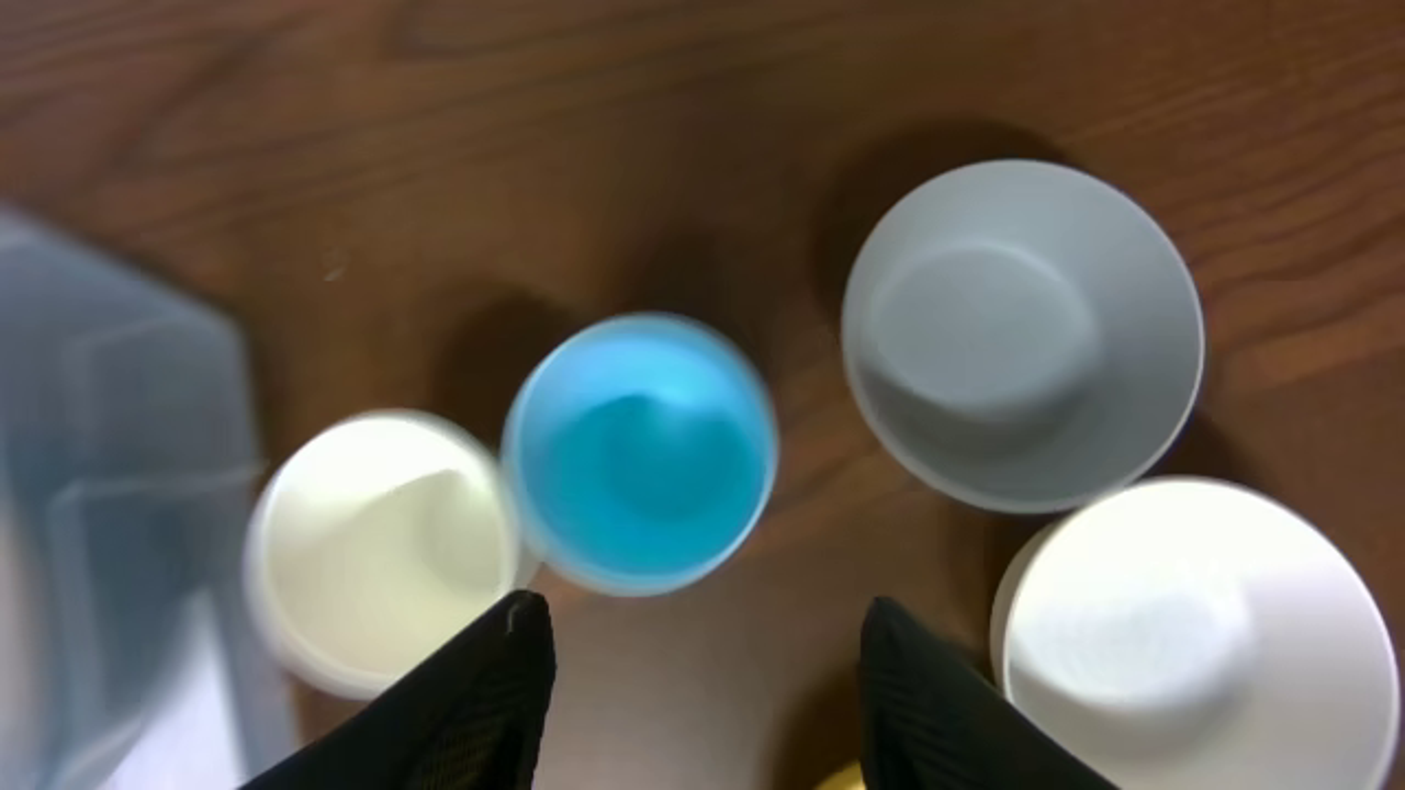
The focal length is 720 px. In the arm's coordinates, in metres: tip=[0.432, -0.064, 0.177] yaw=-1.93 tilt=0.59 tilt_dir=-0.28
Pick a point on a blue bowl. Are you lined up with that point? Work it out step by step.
Blue bowl: at (642, 446)
Going straight down, the gripper lands at: (717, 579)
Offset right in the image ~ -0.031 m
Offset up in the image ~ 0.044 m
Image right, in the arm's axes = (cos(yaw), sin(yaw)) = (cos(-1.93), sin(-1.93)) = (-0.352, -0.936)
Image up, in the arm's axes = (-sin(yaw), cos(yaw)) = (0.936, -0.352)
Move = offset right * image right + offset up * image up = -0.031 * (-0.352, -0.936) + 0.044 * (0.936, -0.352) = (0.052, 0.014) m
Goal = tip + move = (0.432, -0.064) + (0.052, 0.014) = (0.484, -0.050) m
Distance to move = sqrt(0.052**2 + 0.014**2) = 0.054 m
Lined up (within 0.02 m)? 0.054 >= 0.02, so no
